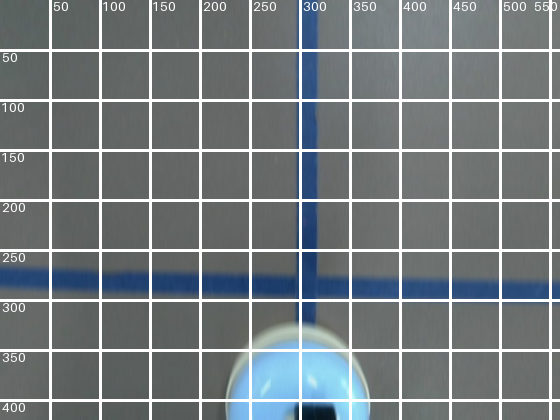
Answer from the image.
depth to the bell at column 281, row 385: 16.5cm
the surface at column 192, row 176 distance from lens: 19.5cm
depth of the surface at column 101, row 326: 19.6cm
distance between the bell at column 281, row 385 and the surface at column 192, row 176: 10.2cm
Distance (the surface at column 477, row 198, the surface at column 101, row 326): 19.1cm
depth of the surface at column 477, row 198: 19.2cm
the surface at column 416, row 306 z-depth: 19.3cm
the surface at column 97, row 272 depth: 19.6cm
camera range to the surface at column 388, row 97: 19.3cm
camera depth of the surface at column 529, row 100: 19.1cm
